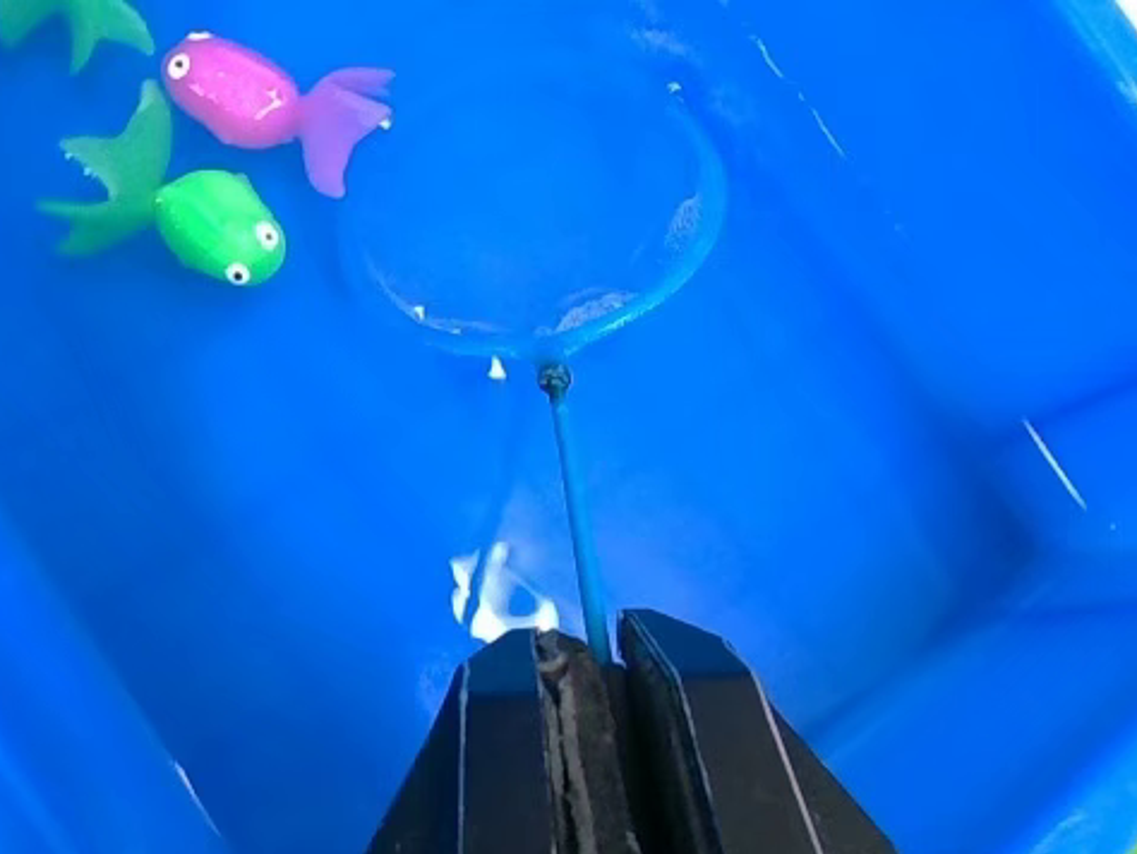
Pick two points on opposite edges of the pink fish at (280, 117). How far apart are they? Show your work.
Real size ≈ 3.4 cm
Endpoints: (170, 94), (365, 135)
Size in the image = sqrt((365 - 170)^2 + (135 - 94)^2) = 199 px
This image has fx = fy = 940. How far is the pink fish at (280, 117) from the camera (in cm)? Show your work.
Distance = focal length * real size / size in the image = 940 * 3.4 / 199 = 16.1 cm
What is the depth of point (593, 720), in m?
0.074
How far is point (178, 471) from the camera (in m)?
0.159
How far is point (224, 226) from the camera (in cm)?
15.5
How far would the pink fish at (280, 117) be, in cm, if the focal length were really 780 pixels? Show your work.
Distance = focal length * real size / size in the image = 780 * 3.4 / 199 = 13.3 cm
